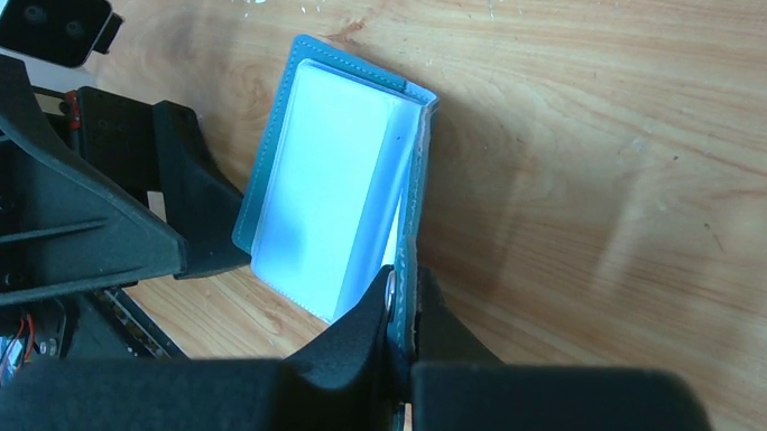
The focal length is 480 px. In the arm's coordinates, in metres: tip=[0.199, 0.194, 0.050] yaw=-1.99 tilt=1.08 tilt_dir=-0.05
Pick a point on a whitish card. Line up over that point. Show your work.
Whitish card: pixel (333, 208)
Where the gripper would land: (470, 277)
Error right in the picture ~ -0.049 m
Error up in the picture ~ 0.027 m
Picture right, in the arm's axes = (cos(yaw), sin(yaw)) = (cos(-1.99), sin(-1.99)) = (-0.407, -0.913)
Picture up, in the arm's axes = (-sin(yaw), cos(yaw)) = (0.913, -0.407)
Move = error right * picture right + error up * picture up = -0.049 * (-0.407, -0.913) + 0.027 * (0.913, -0.407) = (0.045, 0.034) m
Target = tip + move = (0.199, 0.194) + (0.045, 0.034) = (0.244, 0.228) m
Length of the move = sqrt(0.045**2 + 0.034**2) = 0.056 m
Lined up before the move (within 0.02 m)? 0.056 >= 0.02, so no
